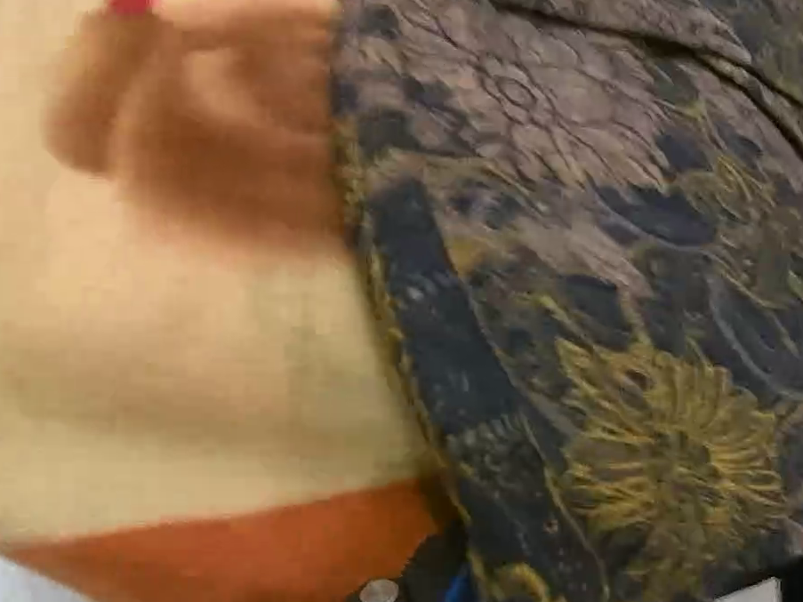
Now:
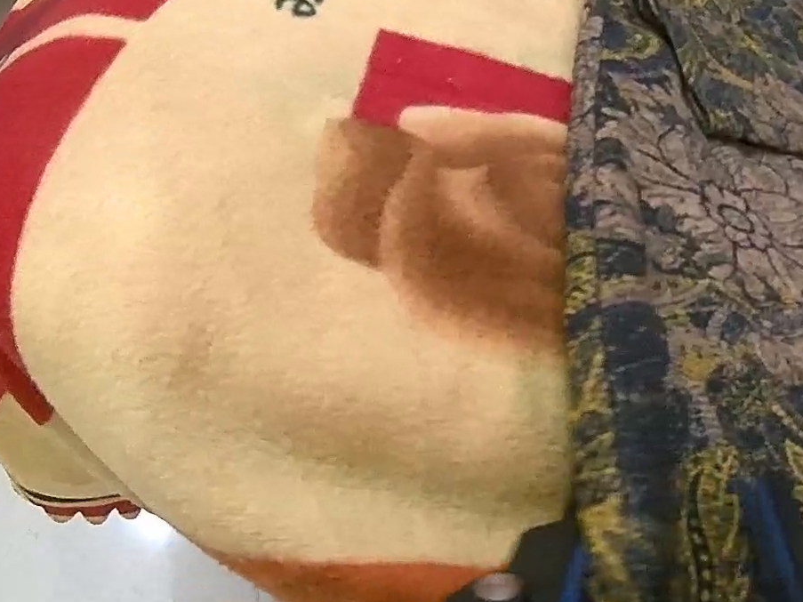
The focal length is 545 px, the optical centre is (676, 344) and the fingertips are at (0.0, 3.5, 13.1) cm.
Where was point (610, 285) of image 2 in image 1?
[374, 174]
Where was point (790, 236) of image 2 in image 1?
[578, 113]
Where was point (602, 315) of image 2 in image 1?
[370, 210]
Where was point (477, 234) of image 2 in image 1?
[213, 121]
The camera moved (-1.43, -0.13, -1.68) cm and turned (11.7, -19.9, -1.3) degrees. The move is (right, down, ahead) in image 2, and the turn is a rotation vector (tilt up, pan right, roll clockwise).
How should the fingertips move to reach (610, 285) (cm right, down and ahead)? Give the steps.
Match in image 1: (374, 174)
Lens distortion: too large to triangulate
Depth ≈ 14.2 cm
Right of the camera = (x − centre x) × depth / focal length = (610 − 676) × 14.2 / 545 = -1.7 cm
Down from the camera = (y − centre y) × depth / focal length = (285 − 344) × 14.2 / 545 = -1.5 cm
From the fingertips = (right, down, depth) − fingertips = (-1.7, -1.5, 14.2) − (0.0, 3.5, 13.1) = (-1.7, -5.0, 1.1) cm
Between the fingers? no
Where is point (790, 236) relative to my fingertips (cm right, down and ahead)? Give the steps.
Match in image 1: (578, 113)
Lens distortion: too large to triangulate
Depth ≈ 22.0 cm
Right of the camera ≈ 4.8 cm
Down from the camera ≈ -4.5 cm
From the fingertips = (right, down, depth) − fingertips = (4.8, -4.5, 22.0) − (0.0, 3.5, 13.1) = (4.8, -8.0, 8.9) cm
Between the fingers? no
